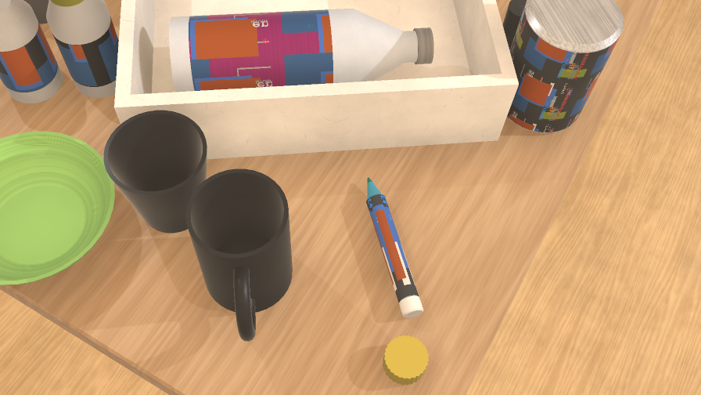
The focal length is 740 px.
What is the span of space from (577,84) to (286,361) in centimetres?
30.4

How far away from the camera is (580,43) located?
53.7cm

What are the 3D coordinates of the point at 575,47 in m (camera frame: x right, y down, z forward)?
(0.163, -0.109, 0.537)

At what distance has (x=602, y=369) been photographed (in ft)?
3.874

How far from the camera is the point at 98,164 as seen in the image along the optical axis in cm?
56.2

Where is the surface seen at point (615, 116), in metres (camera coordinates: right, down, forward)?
(0.514, -0.157, 1.436)

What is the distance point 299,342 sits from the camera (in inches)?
20.86

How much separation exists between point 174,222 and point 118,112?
9.0cm

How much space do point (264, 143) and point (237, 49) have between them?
0.076 metres

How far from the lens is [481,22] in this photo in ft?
2.002

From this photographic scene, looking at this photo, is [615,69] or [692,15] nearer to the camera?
[615,69]

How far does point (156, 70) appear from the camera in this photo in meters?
0.644

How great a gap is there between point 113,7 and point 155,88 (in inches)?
4.27

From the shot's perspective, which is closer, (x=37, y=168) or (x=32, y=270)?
(x=32, y=270)

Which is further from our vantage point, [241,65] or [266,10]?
[266,10]

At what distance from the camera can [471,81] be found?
0.560 metres

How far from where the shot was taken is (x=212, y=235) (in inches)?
21.17
